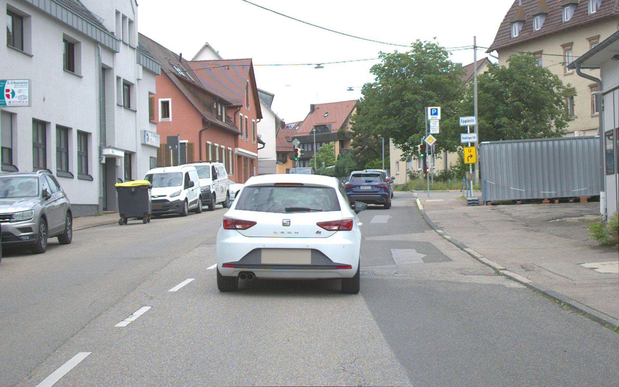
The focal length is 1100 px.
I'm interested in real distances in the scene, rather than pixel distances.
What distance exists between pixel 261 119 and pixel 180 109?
1494 cm

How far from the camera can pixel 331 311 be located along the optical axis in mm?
11854

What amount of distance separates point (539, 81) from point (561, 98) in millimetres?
2248

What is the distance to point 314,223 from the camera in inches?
489

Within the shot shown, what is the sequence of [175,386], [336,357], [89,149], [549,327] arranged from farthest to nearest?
1. [89,149]
2. [549,327]
3. [336,357]
4. [175,386]

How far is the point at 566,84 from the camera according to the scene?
6886 cm

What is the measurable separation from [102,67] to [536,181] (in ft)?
55.6

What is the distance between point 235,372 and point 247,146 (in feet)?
216

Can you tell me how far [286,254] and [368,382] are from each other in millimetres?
4413

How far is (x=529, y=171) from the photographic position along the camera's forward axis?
38068mm

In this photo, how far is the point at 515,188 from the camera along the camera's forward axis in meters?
38.1

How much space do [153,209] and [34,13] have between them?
757cm

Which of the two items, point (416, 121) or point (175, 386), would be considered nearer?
point (175, 386)

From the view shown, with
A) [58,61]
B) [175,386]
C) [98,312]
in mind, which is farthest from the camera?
[58,61]

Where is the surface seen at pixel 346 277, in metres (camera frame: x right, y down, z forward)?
(0.44, 0.98, 12.45)

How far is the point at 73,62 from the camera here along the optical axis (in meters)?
38.8

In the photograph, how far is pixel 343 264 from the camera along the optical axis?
12.4m

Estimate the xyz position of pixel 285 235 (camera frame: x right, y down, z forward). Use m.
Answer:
(-0.25, 0.52, 12.40)

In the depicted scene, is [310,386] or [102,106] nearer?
[310,386]

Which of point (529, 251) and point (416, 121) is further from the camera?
point (416, 121)

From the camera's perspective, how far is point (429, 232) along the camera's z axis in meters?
26.2

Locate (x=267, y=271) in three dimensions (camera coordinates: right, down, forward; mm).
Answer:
(-449, 908, 12334)

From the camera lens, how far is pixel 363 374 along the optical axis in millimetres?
8298
